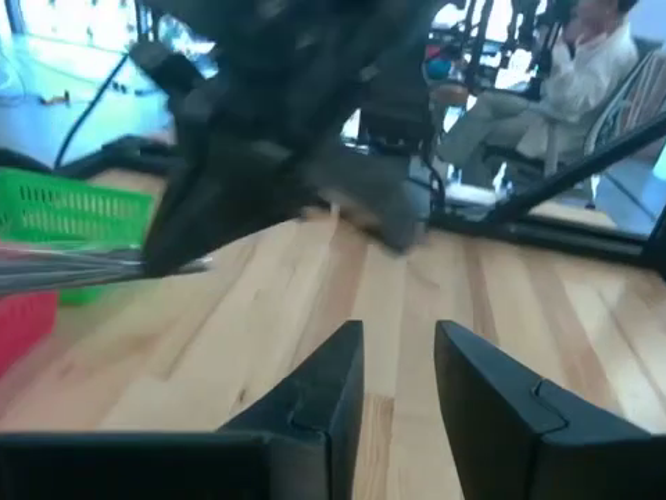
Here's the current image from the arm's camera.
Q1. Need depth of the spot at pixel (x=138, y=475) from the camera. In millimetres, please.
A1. 35 millimetres

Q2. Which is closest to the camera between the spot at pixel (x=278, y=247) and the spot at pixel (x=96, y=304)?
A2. the spot at pixel (x=96, y=304)

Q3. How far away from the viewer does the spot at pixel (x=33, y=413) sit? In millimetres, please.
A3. 280 millimetres

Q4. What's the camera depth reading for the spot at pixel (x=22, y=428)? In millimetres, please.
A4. 270 millimetres

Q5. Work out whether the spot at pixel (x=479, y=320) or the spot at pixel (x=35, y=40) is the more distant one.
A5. the spot at pixel (x=35, y=40)

